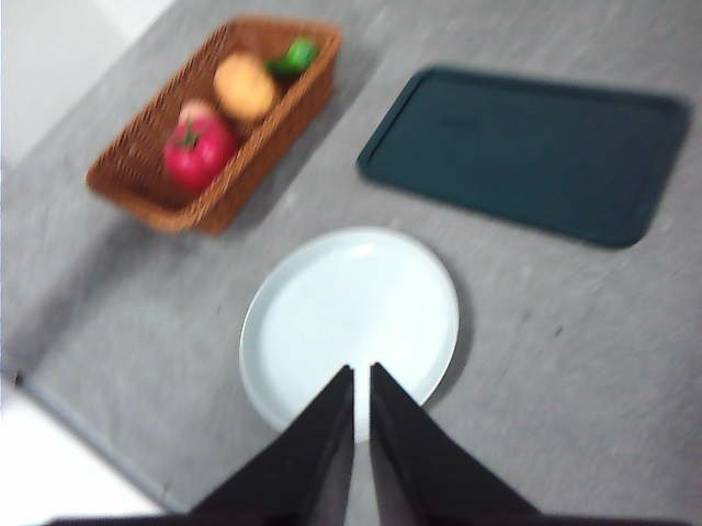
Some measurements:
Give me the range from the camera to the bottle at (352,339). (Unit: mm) I can't find the bottle in this picture.
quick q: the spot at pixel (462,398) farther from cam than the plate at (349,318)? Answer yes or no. no
